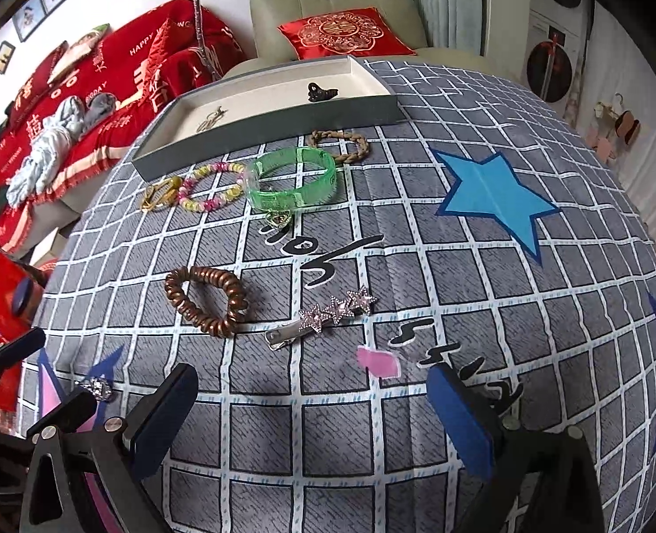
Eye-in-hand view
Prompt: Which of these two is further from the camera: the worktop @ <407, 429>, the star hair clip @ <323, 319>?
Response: star hair clip

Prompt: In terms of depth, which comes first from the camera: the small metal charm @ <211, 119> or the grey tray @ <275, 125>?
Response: grey tray

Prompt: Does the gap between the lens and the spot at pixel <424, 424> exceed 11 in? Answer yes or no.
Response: No

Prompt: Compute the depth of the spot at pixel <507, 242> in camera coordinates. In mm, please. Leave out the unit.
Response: 162

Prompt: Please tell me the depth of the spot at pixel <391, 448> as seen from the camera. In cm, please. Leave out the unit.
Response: 10.3

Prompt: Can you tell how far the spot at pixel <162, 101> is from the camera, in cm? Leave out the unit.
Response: 68.2

